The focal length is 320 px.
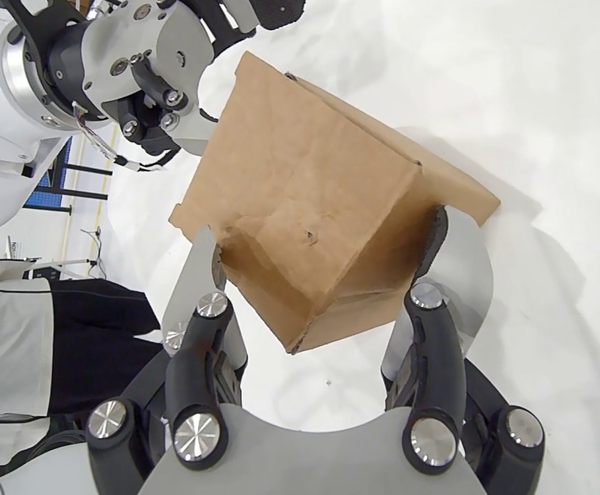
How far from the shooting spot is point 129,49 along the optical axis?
0.166 meters

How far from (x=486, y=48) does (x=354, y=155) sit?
11.3cm

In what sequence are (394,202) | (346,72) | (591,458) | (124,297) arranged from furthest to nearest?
(124,297), (346,72), (591,458), (394,202)

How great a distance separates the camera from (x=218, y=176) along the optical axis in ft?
0.422

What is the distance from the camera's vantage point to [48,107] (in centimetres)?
19.8

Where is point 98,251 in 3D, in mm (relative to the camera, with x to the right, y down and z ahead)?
(-1831, 37, 2997)

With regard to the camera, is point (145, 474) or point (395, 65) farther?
point (395, 65)

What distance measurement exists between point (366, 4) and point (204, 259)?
20.0cm

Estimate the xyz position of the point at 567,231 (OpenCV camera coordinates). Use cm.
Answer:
(10.7, -0.5, 11.6)

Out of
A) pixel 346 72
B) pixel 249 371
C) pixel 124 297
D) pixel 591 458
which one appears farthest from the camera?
pixel 124 297

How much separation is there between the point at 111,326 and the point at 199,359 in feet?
3.187

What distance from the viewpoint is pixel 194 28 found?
0.178 meters

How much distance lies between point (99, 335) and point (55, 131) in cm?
76.7

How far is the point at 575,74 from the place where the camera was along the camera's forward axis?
111 millimetres

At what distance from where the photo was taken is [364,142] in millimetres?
90

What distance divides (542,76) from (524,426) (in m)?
0.139

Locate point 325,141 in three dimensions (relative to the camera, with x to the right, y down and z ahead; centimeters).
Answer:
(0.7, -3.3, 9.8)

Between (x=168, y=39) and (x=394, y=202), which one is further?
(x=168, y=39)

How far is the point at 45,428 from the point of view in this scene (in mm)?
707

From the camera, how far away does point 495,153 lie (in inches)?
5.36

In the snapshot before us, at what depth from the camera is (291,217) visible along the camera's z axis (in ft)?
0.355

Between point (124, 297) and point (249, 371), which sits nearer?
point (249, 371)

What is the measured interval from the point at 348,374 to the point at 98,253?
11.001ft
